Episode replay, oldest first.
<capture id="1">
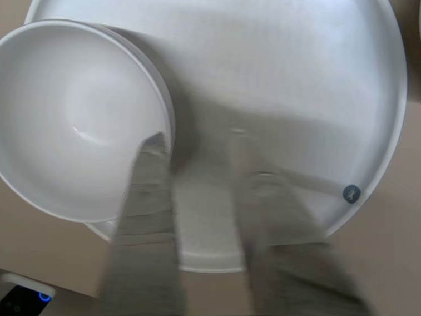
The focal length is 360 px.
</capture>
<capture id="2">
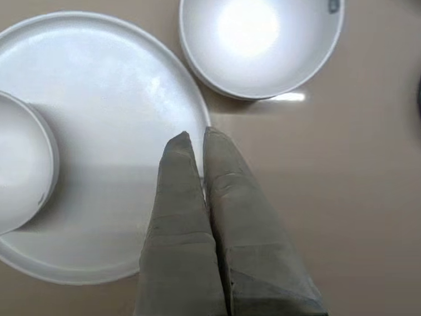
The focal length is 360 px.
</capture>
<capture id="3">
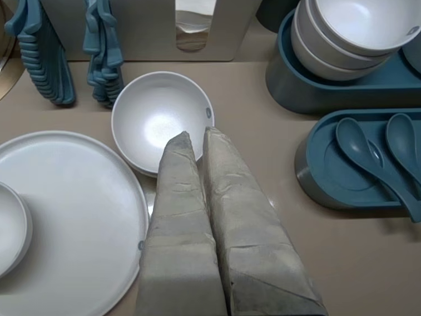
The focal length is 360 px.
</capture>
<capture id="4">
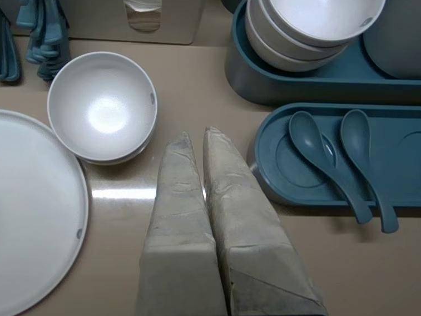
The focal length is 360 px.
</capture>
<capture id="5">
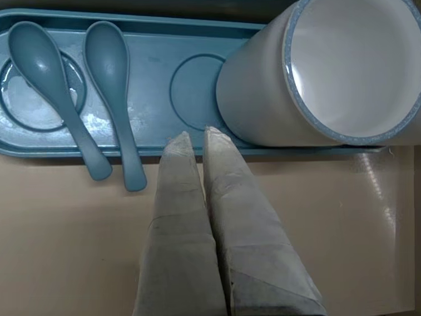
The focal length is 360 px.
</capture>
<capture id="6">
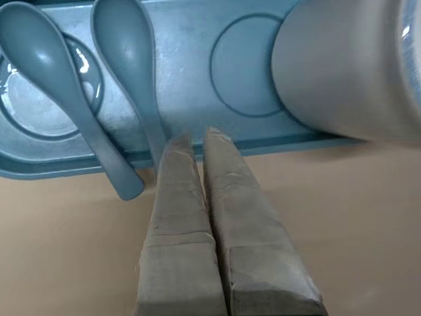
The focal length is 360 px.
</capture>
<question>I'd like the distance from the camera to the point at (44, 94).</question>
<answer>0.242 meters</answer>
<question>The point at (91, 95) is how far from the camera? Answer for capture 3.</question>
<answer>0.483 meters</answer>
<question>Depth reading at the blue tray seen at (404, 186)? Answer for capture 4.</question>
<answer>0.461 meters</answer>
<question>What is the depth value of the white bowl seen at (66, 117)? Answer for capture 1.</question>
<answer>0.254 meters</answer>
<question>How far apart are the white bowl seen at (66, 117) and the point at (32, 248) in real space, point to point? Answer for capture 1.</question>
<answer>0.148 meters</answer>
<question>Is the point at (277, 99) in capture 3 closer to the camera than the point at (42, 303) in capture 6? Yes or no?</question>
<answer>No</answer>
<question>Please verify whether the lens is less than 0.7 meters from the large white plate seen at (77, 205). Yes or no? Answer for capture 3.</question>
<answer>Yes</answer>
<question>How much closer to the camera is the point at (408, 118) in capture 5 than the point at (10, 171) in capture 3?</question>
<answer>0.200 meters</answer>
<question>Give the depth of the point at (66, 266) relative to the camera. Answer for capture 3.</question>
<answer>0.420 meters</answer>
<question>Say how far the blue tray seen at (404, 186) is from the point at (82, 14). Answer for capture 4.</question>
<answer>0.439 meters</answer>
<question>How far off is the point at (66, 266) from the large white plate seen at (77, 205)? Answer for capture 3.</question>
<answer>0.076 meters</answer>
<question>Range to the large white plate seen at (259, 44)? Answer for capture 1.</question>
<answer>0.227 meters</answer>
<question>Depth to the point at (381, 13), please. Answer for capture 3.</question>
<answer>0.382 meters</answer>
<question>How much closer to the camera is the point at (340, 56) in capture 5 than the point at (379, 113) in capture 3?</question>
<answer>0.232 meters</answer>
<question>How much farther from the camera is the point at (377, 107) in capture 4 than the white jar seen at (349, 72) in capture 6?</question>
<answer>0.280 meters</answer>
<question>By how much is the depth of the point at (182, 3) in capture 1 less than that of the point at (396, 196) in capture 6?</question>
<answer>0.113 meters</answer>
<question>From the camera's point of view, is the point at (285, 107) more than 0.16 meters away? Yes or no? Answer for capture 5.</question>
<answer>Yes</answer>
